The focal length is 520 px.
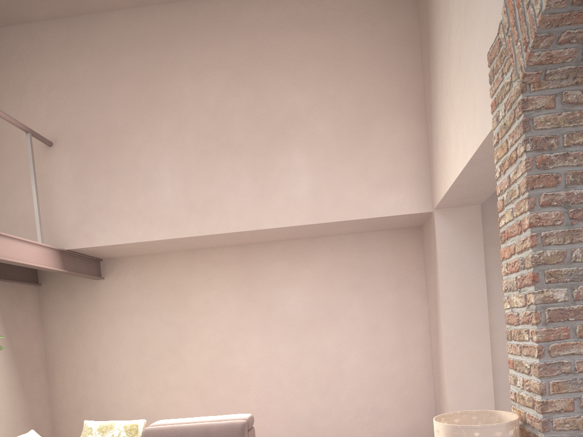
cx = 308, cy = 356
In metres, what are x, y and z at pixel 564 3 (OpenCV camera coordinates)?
(0.89, -1.23, 1.80)

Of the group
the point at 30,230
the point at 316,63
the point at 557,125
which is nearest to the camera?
the point at 557,125

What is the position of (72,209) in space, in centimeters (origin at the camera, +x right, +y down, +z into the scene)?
(-214, -133, 467)

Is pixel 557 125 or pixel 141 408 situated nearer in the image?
pixel 557 125

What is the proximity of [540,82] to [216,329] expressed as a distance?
3.83 meters

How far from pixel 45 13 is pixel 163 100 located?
1.25 meters

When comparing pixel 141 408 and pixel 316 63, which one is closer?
pixel 316 63

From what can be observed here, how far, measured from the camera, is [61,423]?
5.51 metres

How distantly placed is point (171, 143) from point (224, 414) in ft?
8.64

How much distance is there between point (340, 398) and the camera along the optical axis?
17.3 ft

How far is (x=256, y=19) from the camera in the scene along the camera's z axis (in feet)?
14.6

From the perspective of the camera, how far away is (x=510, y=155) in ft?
7.50

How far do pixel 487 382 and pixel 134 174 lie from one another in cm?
359

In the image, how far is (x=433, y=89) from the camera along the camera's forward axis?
3.95 meters

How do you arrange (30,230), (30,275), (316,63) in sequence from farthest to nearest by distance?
(30,275), (30,230), (316,63)

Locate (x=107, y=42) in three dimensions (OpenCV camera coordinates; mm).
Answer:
(-1776, -2769, 4558)

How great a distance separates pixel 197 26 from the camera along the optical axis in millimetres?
4488

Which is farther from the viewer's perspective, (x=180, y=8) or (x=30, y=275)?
(x=30, y=275)

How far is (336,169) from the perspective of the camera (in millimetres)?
4464

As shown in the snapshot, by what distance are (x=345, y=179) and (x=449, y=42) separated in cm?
138

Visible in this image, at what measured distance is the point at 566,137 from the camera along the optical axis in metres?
2.10

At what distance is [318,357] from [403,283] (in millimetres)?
1130

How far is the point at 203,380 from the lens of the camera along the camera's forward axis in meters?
5.36
